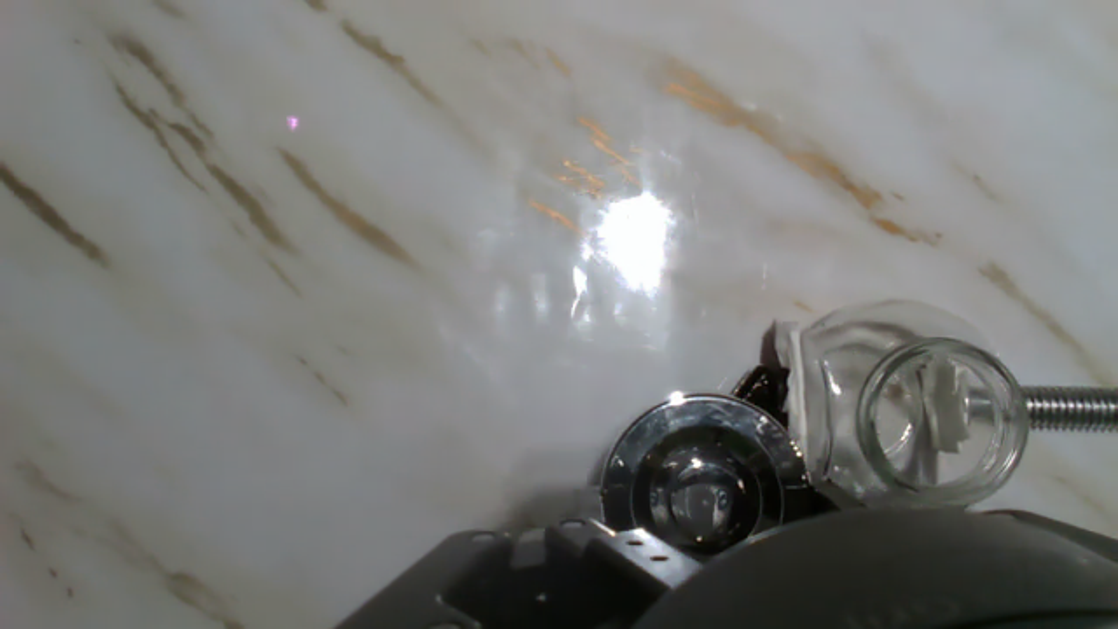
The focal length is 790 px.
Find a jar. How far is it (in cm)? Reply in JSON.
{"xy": [905, 402], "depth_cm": 31.5}
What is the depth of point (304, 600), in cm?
31.6
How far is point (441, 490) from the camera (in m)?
0.32
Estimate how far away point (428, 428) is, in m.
0.32
